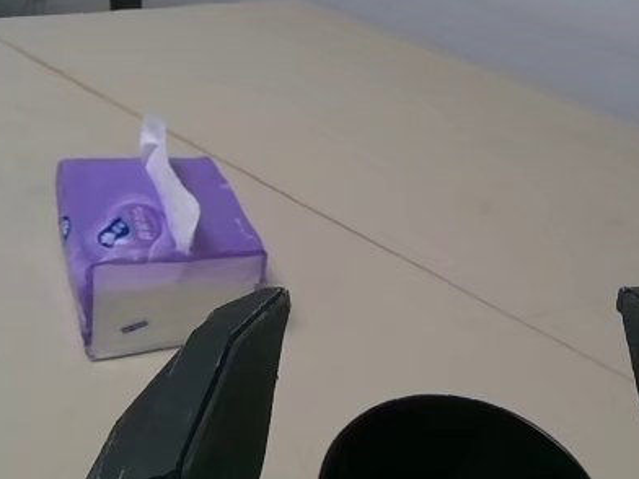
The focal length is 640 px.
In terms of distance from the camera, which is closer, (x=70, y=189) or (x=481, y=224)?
(x=70, y=189)

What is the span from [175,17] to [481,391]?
0.799m

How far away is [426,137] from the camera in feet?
2.445

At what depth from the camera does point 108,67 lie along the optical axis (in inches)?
29.61

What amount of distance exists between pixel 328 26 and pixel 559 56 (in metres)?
0.578

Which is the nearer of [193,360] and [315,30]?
[193,360]

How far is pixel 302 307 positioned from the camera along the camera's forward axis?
42.8 cm

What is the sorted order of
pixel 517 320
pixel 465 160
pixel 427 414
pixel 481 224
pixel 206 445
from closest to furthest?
1. pixel 206 445
2. pixel 427 414
3. pixel 517 320
4. pixel 481 224
5. pixel 465 160

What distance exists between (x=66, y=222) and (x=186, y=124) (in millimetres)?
295

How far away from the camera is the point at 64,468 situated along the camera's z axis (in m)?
0.299

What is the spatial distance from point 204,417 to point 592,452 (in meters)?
0.332

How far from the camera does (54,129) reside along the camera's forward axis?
595 mm

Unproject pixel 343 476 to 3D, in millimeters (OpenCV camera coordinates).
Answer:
(7, 71, 190)

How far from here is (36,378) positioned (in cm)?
34.2

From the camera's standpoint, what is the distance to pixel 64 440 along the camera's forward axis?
0.312 metres

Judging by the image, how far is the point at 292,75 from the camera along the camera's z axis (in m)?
0.850

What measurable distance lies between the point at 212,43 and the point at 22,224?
52.7 centimetres

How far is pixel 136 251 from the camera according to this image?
0.340 meters

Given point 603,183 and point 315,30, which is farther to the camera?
point 315,30

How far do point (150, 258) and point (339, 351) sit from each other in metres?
0.128

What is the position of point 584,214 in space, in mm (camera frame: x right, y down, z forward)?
(274, -27, 639)

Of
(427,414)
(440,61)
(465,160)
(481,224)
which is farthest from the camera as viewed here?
(440,61)

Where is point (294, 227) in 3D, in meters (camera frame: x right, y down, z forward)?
(-0.018, -0.010, 0.516)
